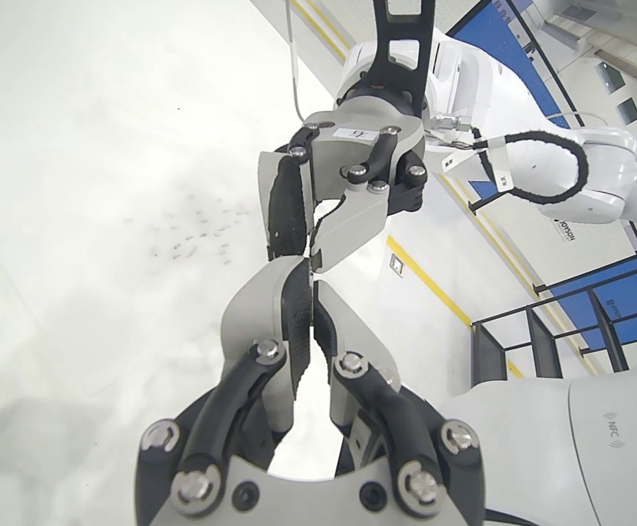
Distance of point (153,260) relative to point (117,507)?
A) 33.6 centimeters B) 17.6 centimeters C) 64.1 centimeters D) 122.4 centimeters
B) 17.6 centimeters

What is the distance between the camera and point (116,311)?
A) 12.0 centimeters B) 69.3 centimeters C) 21.6 centimeters D) 38.6 centimeters
C) 21.6 centimeters

Check whether point (423,477) lies at a greater depth than point (573,309).
A) No B) Yes
A) No

Of point (113,157) and point (117,507), which sits deeper in the scene?
A) point (113,157) B) point (117,507)
A) point (113,157)

More than 50 centimeters between the camera and point (186,363)?
A) No B) Yes
A) No

Compute the norm of the vector from point (186,363) to point (113,157).
A) 18.9 centimeters B) 9.8 centimeters
A) 18.9 centimeters

Find the depth of point (153,260).
A) 12.8 centimeters B) 48.6 centimeters C) 24.9 centimeters
C) 24.9 centimeters

How far are point (423,477) and point (573,309) from each other?
A) 506.0 centimeters B) 1083.0 centimeters C) 236.4 centimeters D) 2318.1 centimeters
A) 506.0 centimeters

